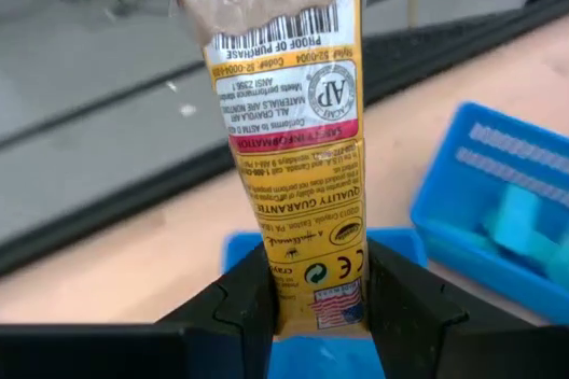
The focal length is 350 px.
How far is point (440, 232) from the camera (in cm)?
20.7
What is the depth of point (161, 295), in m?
0.25
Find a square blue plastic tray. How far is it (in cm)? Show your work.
Pixel: (499, 152)
Edge pixels: (507, 295), (566, 138)
Apparent span = sqrt((566 - 507)^2 + (295 - 138)^2) = 168 px
Physical span: about 11.6 cm
Depth = focal length * physical span / apparent span = 350 * 11.6 / 168 = 24.2 cm
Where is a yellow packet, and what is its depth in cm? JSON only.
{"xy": [278, 36], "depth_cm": 6.6}
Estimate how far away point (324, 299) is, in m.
0.09
